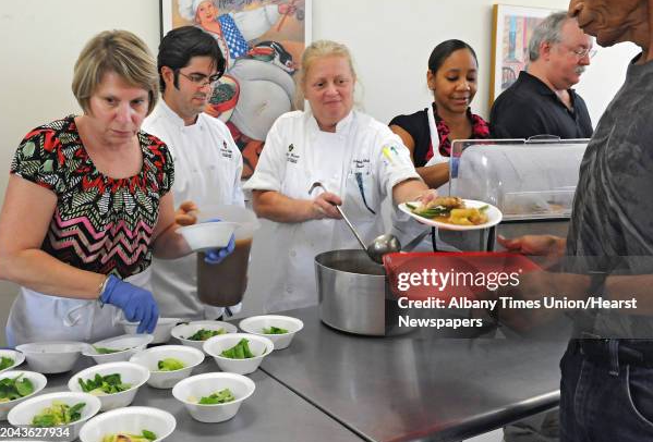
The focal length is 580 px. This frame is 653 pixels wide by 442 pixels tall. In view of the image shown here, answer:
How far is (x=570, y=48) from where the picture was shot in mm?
2406

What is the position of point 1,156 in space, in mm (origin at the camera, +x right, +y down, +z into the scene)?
(-1215, -243, 2153)

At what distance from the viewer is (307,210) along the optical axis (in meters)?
1.93

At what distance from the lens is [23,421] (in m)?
0.98

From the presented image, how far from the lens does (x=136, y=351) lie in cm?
126

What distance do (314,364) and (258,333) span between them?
0.59 feet

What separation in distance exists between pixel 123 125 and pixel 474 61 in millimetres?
1609

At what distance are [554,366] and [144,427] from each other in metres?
0.91

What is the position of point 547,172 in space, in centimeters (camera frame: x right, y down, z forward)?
(61, -13, 159)

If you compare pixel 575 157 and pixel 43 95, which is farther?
pixel 43 95

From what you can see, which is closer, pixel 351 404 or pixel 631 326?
pixel 631 326

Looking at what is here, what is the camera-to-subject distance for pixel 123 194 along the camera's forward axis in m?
1.51

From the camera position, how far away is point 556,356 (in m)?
1.39

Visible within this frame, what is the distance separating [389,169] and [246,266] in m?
0.73

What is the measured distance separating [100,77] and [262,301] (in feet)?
5.39

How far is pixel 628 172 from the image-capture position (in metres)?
0.89

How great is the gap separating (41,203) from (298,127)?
3.43 feet

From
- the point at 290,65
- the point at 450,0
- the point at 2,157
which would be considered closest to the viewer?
the point at 2,157

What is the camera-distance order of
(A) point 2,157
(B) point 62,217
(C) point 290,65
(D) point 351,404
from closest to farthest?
(D) point 351,404
(B) point 62,217
(A) point 2,157
(C) point 290,65

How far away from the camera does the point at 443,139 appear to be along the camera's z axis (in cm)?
246

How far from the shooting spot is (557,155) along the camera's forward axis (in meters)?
1.65

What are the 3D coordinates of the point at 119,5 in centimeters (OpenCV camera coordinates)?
(-84, -87, 234)

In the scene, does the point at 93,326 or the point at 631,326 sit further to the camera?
the point at 93,326
